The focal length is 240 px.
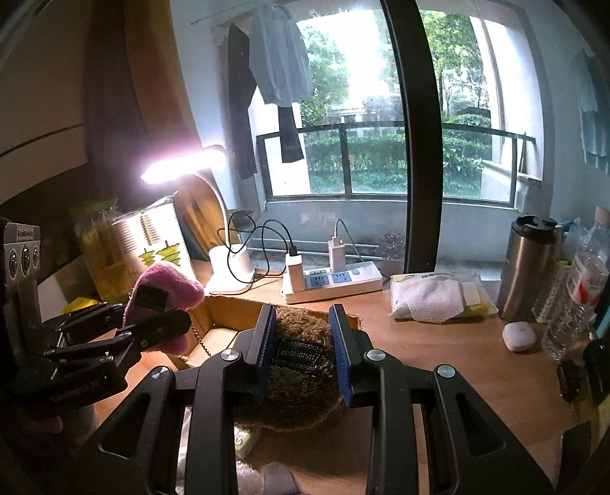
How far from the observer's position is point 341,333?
95 mm

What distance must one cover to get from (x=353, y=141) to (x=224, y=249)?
38.5 cm

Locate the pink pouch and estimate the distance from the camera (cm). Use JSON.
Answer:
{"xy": [164, 293], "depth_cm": 14.4}

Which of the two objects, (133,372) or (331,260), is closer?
(133,372)

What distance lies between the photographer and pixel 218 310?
0.368 meters

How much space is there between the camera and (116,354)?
8.9cm

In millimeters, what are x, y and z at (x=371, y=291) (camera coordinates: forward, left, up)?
(426, -133, -81)

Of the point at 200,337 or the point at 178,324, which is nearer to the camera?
the point at 178,324

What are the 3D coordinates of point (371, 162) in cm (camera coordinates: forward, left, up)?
(49.9, -16.1, 19.9)

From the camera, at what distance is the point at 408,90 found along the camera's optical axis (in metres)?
0.340

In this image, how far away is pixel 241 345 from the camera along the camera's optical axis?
0.290ft

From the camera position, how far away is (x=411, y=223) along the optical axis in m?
0.463

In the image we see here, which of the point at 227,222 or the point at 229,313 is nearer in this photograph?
the point at 229,313

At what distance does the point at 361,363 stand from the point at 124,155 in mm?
641

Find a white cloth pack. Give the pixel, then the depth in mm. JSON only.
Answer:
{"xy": [431, 297], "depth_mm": 331}

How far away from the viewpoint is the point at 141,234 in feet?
1.271

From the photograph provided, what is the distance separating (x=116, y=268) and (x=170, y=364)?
271 millimetres

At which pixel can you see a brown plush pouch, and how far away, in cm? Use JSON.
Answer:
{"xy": [301, 381], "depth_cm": 8.9}

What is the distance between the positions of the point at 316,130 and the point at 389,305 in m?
0.422

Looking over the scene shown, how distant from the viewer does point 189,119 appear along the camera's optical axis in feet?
1.364
